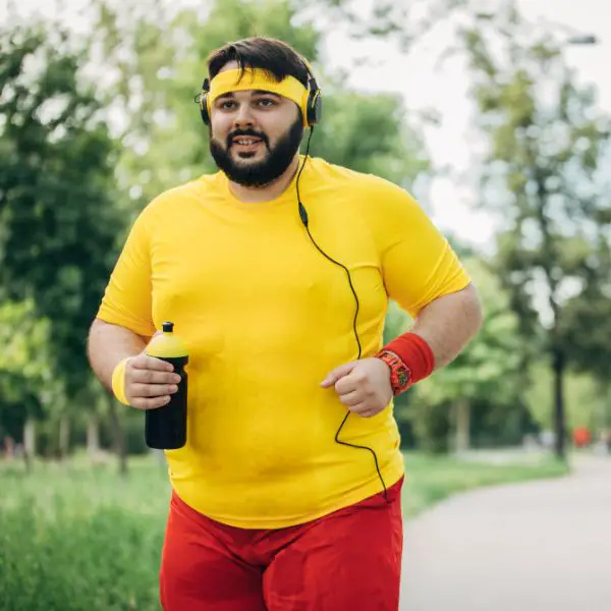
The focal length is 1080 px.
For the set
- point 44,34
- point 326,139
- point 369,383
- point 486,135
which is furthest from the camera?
point 486,135

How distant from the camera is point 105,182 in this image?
36.2 ft

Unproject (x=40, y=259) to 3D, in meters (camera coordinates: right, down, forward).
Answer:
(-2.40, -0.42, 9.75)

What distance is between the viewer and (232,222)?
113 inches

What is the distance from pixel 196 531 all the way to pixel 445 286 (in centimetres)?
93

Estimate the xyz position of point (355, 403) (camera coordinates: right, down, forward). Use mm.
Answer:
(125, 244, 2684)

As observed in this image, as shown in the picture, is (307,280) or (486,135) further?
(486,135)

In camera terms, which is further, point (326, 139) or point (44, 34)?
point (326, 139)

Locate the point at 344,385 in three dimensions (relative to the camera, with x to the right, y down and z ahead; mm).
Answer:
(97, 197, 2658)

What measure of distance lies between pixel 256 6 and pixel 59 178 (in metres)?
5.85

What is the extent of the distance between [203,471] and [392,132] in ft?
48.4

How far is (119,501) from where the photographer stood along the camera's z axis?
9484 mm

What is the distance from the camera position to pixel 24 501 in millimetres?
7551

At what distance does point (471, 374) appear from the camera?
3603cm

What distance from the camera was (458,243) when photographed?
3706 centimetres

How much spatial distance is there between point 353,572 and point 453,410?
4026 cm

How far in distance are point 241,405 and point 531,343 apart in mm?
30502

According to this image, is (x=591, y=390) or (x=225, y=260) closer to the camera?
(x=225, y=260)

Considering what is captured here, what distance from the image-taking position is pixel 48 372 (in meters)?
11.4

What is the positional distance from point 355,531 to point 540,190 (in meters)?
29.7

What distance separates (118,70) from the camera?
12.6 metres

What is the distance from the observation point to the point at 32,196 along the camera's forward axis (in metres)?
8.97

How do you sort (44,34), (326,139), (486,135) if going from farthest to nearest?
(486,135) > (326,139) > (44,34)
